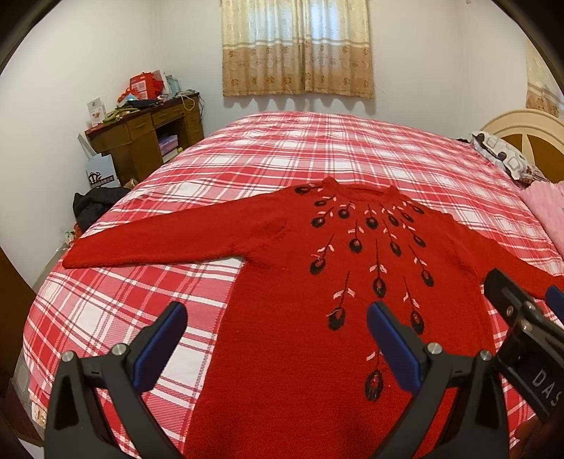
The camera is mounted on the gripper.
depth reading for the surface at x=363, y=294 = 9 inches
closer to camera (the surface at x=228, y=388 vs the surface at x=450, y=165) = the surface at x=228, y=388
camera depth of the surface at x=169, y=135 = 69 inches
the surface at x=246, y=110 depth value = 75 inches
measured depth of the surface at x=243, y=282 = 10 inches
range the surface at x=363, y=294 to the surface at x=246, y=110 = 88 inches
